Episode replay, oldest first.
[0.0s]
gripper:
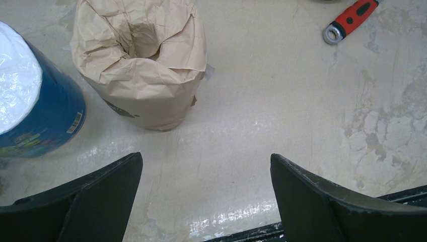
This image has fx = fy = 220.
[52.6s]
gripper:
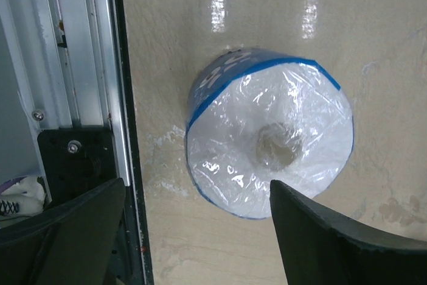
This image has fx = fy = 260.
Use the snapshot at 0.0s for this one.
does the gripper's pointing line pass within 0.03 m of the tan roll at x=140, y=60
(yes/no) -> No.
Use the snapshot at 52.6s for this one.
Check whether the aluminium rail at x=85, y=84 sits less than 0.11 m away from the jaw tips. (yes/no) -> No.
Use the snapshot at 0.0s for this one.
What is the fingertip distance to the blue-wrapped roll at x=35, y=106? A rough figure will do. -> About 0.14 m.
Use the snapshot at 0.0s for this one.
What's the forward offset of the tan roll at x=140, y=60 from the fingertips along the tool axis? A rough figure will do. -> About 0.06 m.
